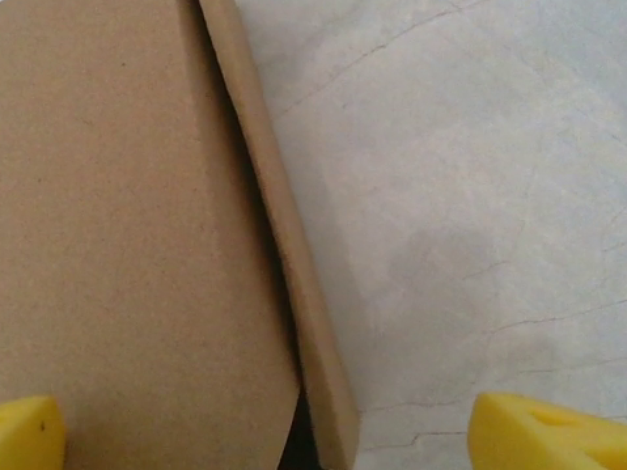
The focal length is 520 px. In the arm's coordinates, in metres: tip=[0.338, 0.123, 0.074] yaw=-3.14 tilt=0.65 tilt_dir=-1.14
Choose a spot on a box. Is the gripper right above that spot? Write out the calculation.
Box: pixel (72, 225)
Spot straight below the gripper: (265, 422)
Error right in the image: about -0.044 m
Error up in the image: about 0.039 m
Image right, in the arm's axes = (cos(yaw), sin(yaw)) = (cos(-3.14), sin(-3.14)) = (-1.000, -0.002)
Image up, in the arm's axes = (-sin(yaw), cos(yaw)) = (0.002, -1.000)
Move = error right * image right + error up * image up = -0.044 * (-1.000, -0.002) + 0.039 * (0.002, -1.000) = (0.044, -0.039) m
New position = tip + move = (0.338, 0.123) + (0.044, -0.039) = (0.382, 0.084) m
Length of the move = sqrt(0.044^2 + (-0.039)^2) = 0.059 m
Lined up (within 0.02 m)? 0.059 >= 0.02, so no
